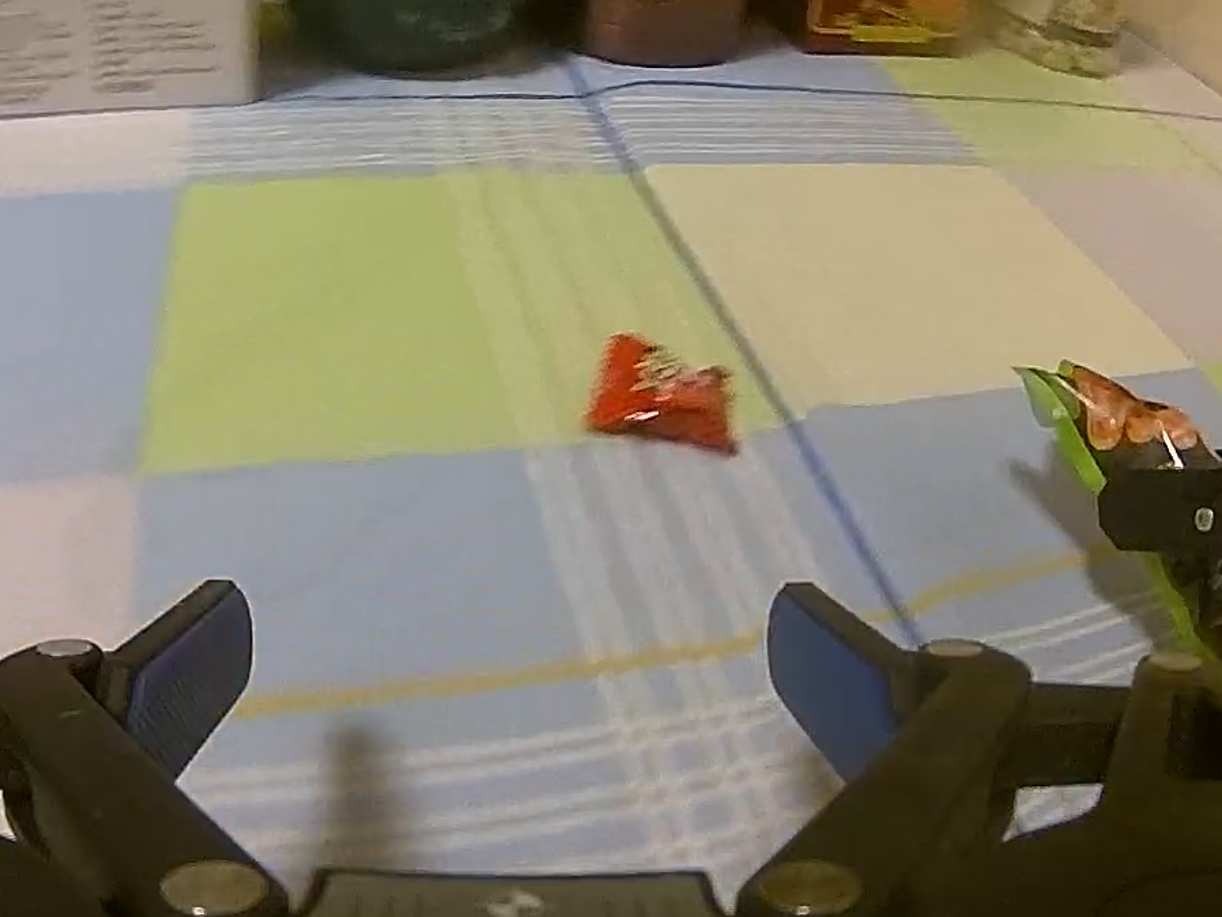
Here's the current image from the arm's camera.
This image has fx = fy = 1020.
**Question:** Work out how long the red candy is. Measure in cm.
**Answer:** 3.7 centimetres

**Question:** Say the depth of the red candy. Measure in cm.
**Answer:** 27.2 centimetres

